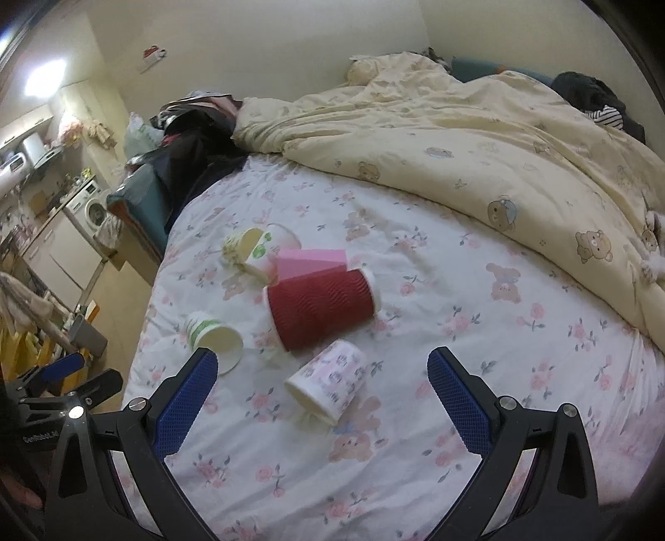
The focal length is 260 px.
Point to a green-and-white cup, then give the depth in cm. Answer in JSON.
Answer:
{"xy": [213, 335], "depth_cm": 29.2}

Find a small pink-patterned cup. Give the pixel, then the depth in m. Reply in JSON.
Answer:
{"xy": [328, 378], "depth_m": 0.223}

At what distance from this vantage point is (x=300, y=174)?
2.132 ft

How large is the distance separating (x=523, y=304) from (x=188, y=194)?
91.8 cm

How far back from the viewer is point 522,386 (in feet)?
0.625

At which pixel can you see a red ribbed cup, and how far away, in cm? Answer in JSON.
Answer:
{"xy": [323, 306], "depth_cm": 28.3}

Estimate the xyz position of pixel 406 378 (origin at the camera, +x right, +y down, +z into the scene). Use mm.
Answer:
(93, 112, 256)

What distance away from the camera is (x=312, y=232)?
47.9 cm

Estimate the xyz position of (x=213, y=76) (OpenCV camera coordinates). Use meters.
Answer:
(-0.658, -1.209, 1.089)

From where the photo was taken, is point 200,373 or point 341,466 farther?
point 341,466

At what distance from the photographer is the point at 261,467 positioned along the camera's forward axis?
21.9cm

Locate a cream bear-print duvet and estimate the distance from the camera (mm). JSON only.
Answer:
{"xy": [478, 137], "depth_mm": 430}

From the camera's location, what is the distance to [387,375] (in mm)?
266

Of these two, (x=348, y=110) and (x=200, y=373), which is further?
(x=348, y=110)

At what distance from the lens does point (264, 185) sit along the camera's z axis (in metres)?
0.648

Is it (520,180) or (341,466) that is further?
(520,180)

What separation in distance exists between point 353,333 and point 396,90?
104.1 centimetres

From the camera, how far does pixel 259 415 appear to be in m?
0.268

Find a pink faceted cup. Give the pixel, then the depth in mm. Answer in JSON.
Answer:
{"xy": [311, 262], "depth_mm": 343}

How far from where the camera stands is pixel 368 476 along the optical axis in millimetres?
189

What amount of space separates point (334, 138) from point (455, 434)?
631mm
